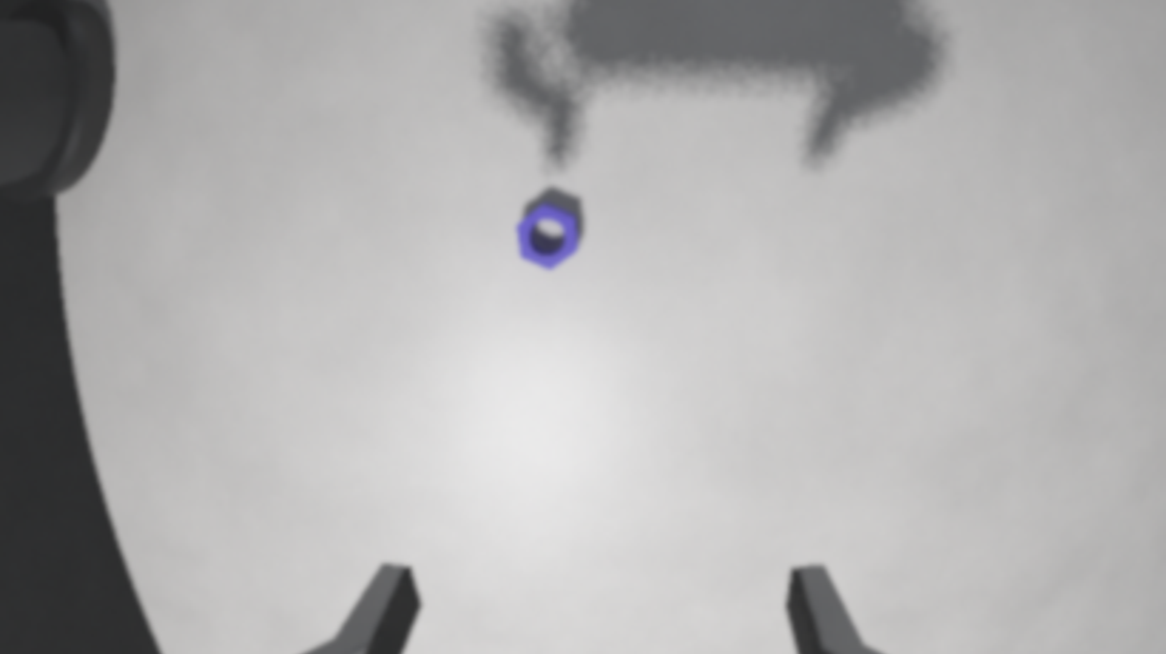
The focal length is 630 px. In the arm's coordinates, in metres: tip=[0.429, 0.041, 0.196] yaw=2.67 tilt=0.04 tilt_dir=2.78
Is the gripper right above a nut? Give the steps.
Nut: pixel (547, 254)
Spot straight below the gripper: (608, 352)
Gap right in the picture ≈ -0.020 m
Gap up in the picture ≈ 0.038 m
Picture right, in the arm's axes = (cos(yaw), sin(yaw)) = (cos(2.67), sin(2.67)) = (-0.891, 0.454)
Picture up, in the arm's axes = (-sin(yaw), cos(yaw)) = (-0.454, -0.891)
Move = gap right × picture right + gap up × picture up = -0.020 × (-0.891, 0.454) + 0.038 × (-0.454, -0.891) = (0.001, -0.043) m
Goal = tip + move = (0.429, 0.041) + (0.001, -0.043) = (0.430, -0.002) m
Length of the move = √(0.001² + (-0.043)²) = 0.043 m
Lined up (within 0.02 m)? 0.043 ≥ 0.02, so no
